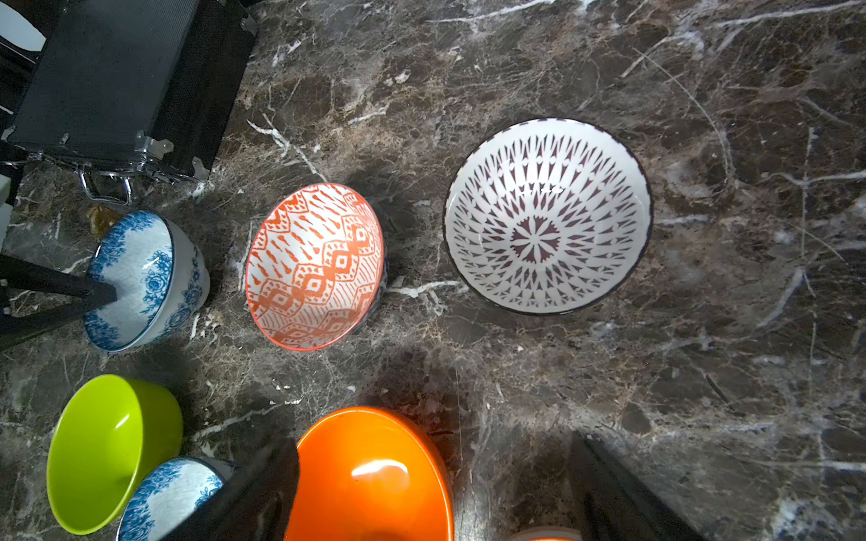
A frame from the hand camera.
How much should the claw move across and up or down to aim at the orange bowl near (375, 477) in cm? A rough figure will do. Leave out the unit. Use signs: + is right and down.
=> (-4, 13)
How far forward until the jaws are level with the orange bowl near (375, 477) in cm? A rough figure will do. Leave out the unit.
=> 7
